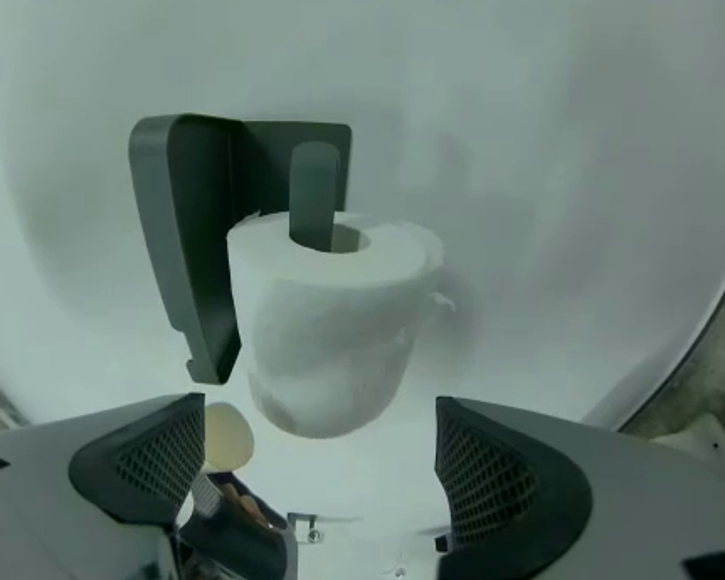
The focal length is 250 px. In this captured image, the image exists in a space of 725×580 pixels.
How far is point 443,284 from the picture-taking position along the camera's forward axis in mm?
233

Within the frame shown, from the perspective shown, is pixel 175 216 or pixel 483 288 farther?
pixel 483 288

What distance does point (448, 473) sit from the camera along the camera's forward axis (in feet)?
0.261

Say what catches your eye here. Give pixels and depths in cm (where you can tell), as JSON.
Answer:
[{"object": "new roll", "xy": [332, 320]}, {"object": "holder", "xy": [192, 246], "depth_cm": 10.5}]

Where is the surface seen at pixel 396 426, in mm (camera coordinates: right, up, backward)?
(54, -205, -364)

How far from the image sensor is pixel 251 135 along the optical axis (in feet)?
0.482

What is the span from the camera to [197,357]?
13.1 cm

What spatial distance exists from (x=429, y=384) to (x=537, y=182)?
24.9 centimetres

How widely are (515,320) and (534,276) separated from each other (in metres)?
0.055

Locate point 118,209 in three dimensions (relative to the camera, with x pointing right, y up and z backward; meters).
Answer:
(-0.216, 0.070, -0.159)

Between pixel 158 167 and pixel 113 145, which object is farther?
pixel 113 145

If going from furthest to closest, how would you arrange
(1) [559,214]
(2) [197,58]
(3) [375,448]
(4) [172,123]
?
(3) [375,448] → (1) [559,214] → (2) [197,58] → (4) [172,123]

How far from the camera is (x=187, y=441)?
0.069 m

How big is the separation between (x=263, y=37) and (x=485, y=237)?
0.228 m

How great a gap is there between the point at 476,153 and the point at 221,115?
189 mm

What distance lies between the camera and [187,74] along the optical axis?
0.380 feet

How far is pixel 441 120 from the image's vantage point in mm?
156

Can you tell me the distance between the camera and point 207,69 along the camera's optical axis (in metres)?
0.117
